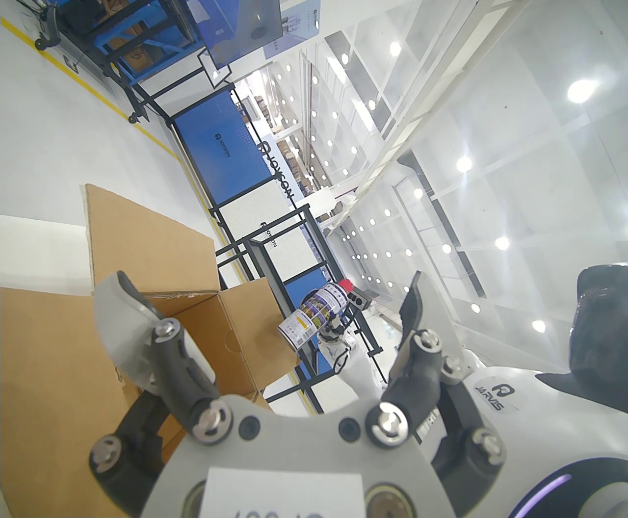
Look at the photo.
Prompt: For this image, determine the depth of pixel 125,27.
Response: Around 183 cm.

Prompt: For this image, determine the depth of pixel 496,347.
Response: Around 537 cm.

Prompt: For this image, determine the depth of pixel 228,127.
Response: Around 321 cm.

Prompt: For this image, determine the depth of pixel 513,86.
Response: Around 347 cm.

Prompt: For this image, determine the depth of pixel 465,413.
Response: Around 7 cm.

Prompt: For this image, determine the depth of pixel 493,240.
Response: Around 485 cm.

